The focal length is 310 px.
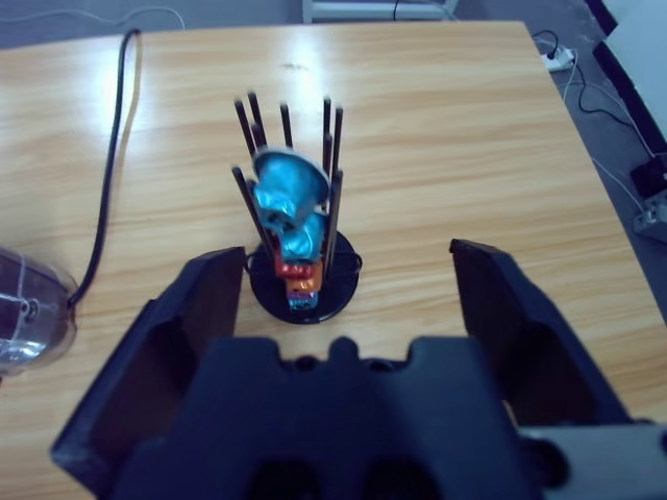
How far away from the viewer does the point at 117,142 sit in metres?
0.348

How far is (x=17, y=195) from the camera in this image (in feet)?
1.042

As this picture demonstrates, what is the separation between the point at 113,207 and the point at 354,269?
26.3 cm

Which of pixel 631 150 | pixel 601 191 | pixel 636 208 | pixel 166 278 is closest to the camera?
pixel 166 278

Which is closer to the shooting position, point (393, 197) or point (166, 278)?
point (166, 278)

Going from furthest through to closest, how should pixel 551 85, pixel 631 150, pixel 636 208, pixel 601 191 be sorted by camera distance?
1. pixel 631 150
2. pixel 636 208
3. pixel 551 85
4. pixel 601 191

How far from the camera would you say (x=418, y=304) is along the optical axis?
0.325m

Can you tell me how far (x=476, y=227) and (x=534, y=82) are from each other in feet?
0.868

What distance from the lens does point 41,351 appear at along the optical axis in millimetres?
251

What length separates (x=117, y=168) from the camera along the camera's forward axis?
0.338 meters

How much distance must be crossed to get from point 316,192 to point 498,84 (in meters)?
0.439

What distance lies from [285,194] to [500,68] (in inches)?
19.10

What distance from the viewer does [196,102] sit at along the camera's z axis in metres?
0.375

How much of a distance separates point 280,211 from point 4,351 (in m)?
0.259

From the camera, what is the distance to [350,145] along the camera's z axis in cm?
37.9

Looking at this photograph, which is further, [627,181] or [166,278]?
[627,181]

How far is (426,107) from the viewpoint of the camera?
0.410 metres

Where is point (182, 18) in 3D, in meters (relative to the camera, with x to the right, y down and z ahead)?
(-0.755, -1.171, 1.439)

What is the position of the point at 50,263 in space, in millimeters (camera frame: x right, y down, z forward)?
(-288, -2, 300)

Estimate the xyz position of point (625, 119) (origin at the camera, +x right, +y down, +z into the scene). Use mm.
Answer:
(1444, -743, 1531)

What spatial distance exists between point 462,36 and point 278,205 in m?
0.506

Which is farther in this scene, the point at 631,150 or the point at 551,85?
the point at 631,150

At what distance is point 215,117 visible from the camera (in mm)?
371
